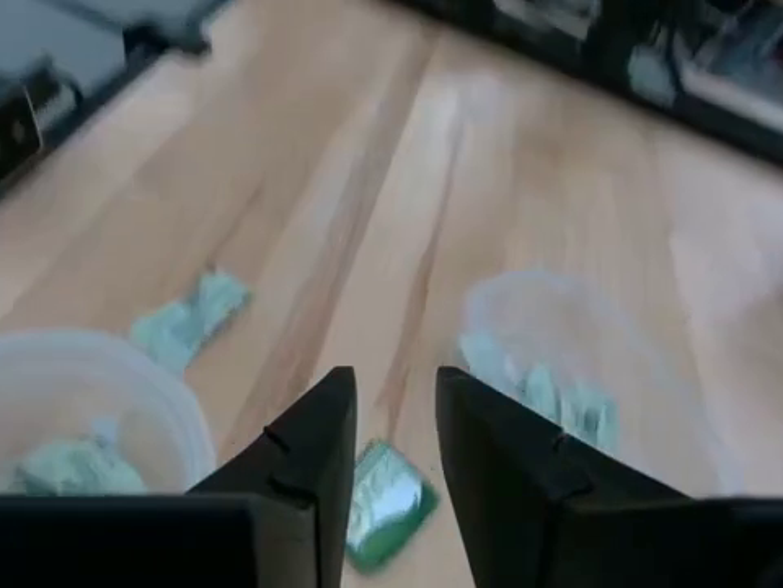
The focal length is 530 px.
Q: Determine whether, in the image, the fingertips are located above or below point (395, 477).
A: The fingertips appear above point (395, 477) in the image.
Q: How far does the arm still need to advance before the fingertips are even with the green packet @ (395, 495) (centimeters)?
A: 9.1 centimeters in the pointing direction.
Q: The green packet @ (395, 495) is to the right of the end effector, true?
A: Yes
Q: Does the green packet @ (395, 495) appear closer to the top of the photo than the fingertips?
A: No.
